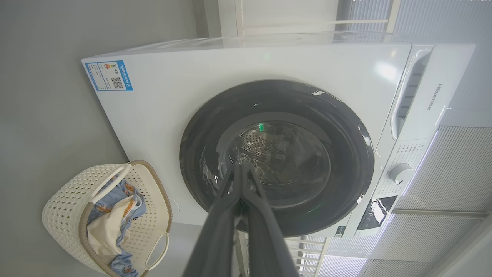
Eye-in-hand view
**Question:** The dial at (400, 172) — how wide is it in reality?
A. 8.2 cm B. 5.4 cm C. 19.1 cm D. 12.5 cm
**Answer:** B

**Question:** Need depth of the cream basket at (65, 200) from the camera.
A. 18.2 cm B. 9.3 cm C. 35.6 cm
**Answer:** C

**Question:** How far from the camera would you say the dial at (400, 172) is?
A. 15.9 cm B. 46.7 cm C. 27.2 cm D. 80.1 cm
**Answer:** B

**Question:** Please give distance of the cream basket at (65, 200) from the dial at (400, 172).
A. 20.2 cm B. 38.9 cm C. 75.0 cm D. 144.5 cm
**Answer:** C

